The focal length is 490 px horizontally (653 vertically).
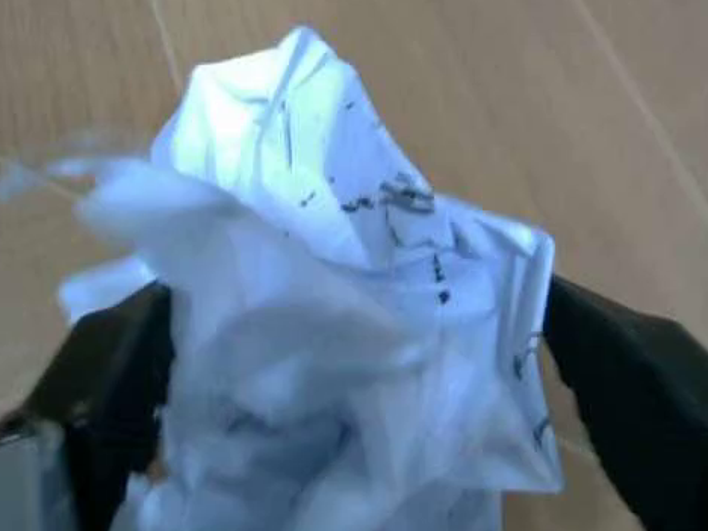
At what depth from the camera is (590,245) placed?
179 mm

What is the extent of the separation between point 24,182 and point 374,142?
132 mm

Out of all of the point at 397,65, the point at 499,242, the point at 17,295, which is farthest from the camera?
the point at 397,65

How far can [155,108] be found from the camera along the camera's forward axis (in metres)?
0.186

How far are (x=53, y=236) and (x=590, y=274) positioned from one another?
0.191 metres

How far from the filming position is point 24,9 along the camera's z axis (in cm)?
19.6

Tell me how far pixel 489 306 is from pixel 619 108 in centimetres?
10.8

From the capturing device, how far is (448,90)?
19.5cm

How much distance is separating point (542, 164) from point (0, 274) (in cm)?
19.9

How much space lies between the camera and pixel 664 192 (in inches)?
7.38

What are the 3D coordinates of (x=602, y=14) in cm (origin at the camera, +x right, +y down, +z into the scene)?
(10.0, -7.6, 20.9)

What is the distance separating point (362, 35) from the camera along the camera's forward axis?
20.0cm

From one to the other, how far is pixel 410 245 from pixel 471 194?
5.8cm

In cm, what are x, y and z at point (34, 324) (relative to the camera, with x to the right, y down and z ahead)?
(-11.2, 1.5, 15.9)

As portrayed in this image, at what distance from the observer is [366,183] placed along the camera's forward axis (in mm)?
138

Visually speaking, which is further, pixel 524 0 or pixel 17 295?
pixel 524 0

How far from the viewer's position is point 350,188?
138mm

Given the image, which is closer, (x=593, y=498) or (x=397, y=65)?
(x=593, y=498)

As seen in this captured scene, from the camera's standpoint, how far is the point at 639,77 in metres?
0.201

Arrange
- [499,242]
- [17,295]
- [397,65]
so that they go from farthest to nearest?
[397,65]
[17,295]
[499,242]

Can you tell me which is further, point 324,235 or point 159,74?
point 159,74

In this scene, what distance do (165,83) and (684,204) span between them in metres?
0.196

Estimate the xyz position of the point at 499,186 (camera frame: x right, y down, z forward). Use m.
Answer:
(0.052, -0.021, 0.184)
